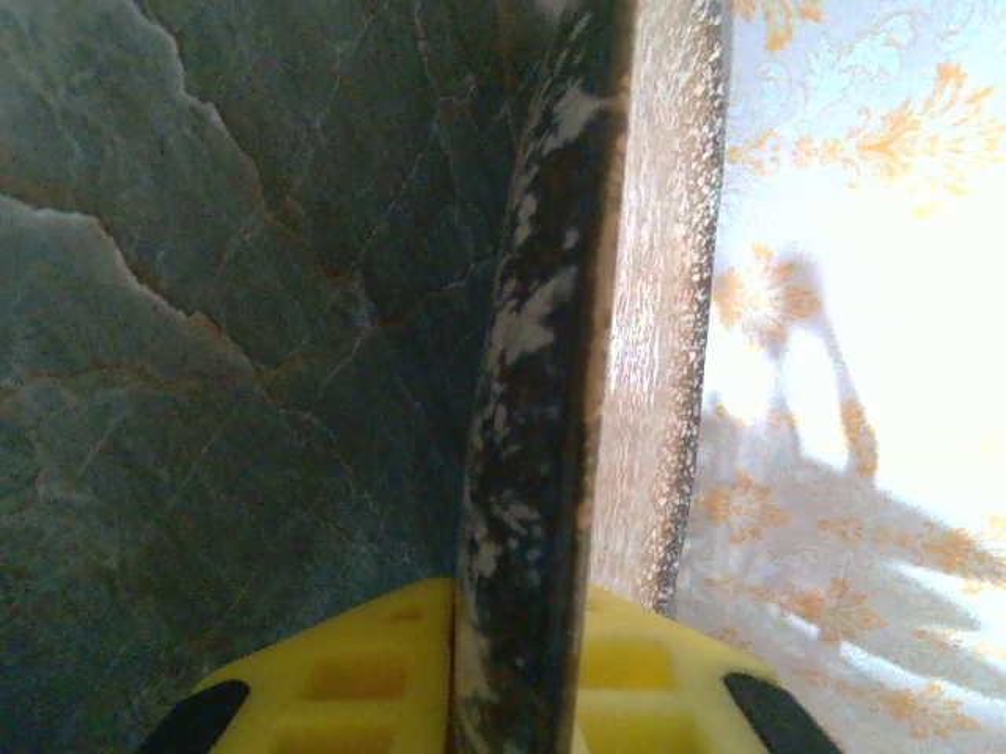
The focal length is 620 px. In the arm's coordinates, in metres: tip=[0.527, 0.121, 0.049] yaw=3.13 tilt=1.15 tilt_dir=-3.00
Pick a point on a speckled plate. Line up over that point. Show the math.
Speckled plate: pixel (532, 446)
Where the gripper would land: (351, 562)
Gap right in the picture ~ -0.021 m (measured parallel to the ground, though from here the point appears right of the landing spot)
Gap up in the picture ~ 0.038 m
Picture right, in the arm's axes = (cos(yaw), sin(yaw)) = (cos(3.13), sin(3.13)) = (-1.000, 0.012)
Picture up, in the arm's axes = (-sin(yaw), cos(yaw)) = (-0.012, -1.000)
Move = gap right * picture right + gap up * picture up = -0.021 * (-1.000, 0.012) + 0.038 * (-0.012, -1.000) = (0.021, -0.038) m
New position = tip + move = (0.527, 0.121) + (0.021, -0.038) = (0.548, 0.083) m
Distance to move = sqrt(0.021**2 + (-0.038)**2) = 0.043 m
Lined up before moving (within 0.02 m)? 0.043 >= 0.02, so no
